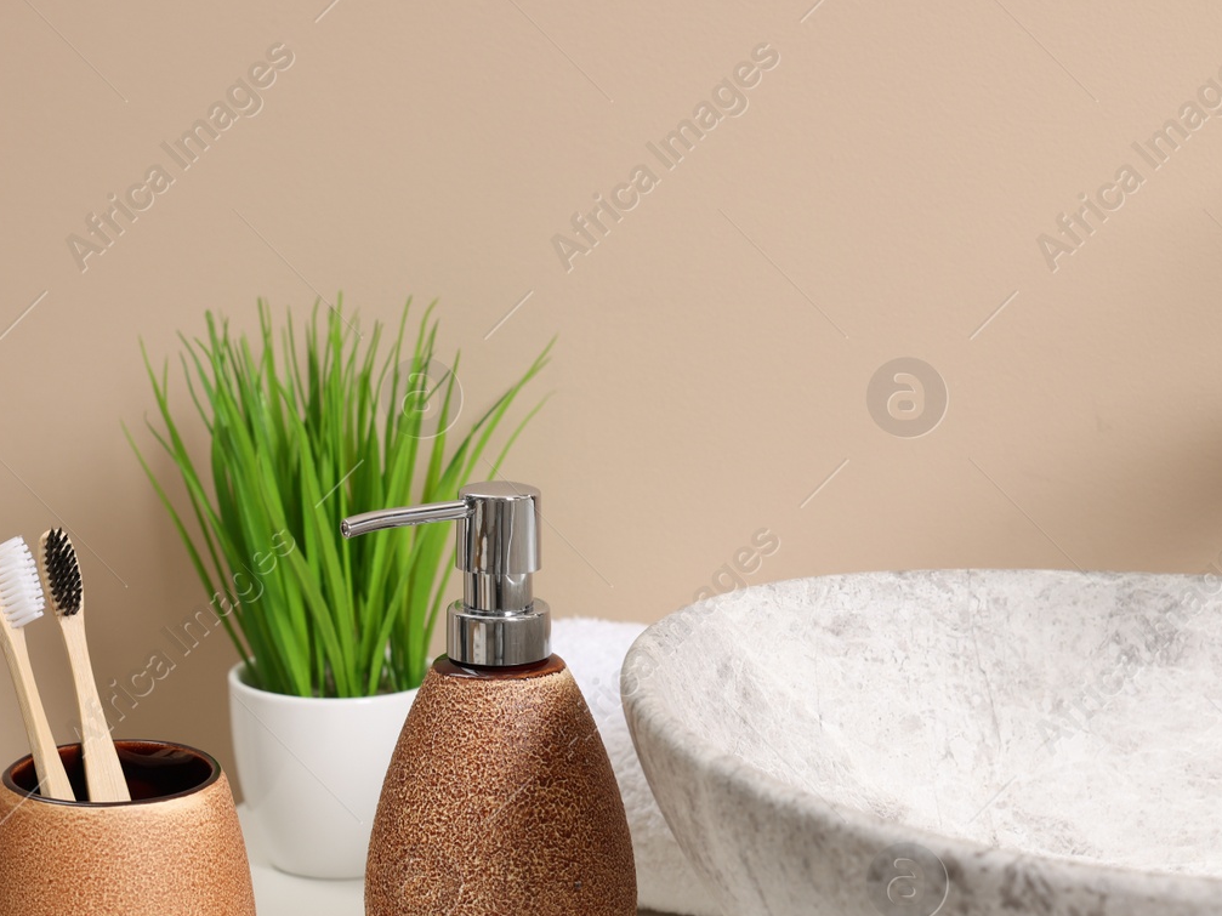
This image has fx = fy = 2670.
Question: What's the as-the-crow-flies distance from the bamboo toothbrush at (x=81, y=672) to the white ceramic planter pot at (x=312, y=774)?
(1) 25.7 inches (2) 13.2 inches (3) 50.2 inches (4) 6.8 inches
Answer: 4

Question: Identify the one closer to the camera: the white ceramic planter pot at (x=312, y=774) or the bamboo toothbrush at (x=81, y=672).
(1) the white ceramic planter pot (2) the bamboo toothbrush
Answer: 2

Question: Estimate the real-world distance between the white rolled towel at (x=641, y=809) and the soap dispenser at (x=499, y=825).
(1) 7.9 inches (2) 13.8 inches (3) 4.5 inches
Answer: 3

